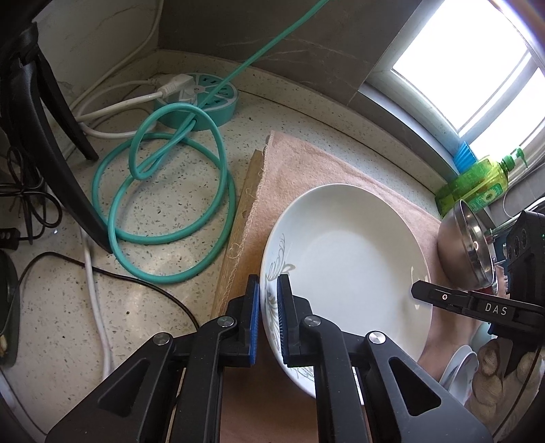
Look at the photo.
Prompt: Tell me how far into the scene pixel (309, 329) sits, measured from the camera. Report lengths in cm. A rough figure will do.
Response: Roughly 7 cm.

Prompt: Range to pixel (193, 93) in cm? A rough figure will do.
Response: Roughly 20 cm.

Prompt: Checking: how far is pixel (429, 281) from my camera right now in cm? A rough figure will do.
Response: Roughly 16 cm.

Prompt: Measure pixel (186, 302) to pixel (193, 93), straight line. Report lengths in cm. A rough figure will do.
Response: Roughly 22 cm.

Prompt: What distance is pixel (186, 302) from the camera at in cm? A rough figure will do.
Response: Roughly 15 cm.

Prompt: distance camera pixel (294, 195)
Report lengths in cm. A rough figure will do.
Response: Roughly 18 cm.

